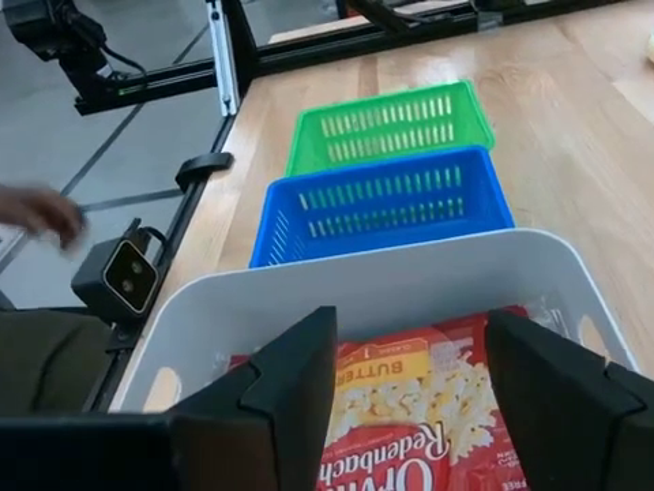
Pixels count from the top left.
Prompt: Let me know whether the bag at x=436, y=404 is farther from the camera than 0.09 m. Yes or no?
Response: yes

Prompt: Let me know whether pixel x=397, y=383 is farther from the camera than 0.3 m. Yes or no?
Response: no

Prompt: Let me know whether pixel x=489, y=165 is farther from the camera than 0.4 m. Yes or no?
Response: no

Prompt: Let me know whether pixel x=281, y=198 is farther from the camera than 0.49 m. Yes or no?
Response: no

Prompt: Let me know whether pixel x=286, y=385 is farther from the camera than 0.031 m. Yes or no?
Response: yes

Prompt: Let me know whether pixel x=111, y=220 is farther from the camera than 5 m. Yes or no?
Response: no

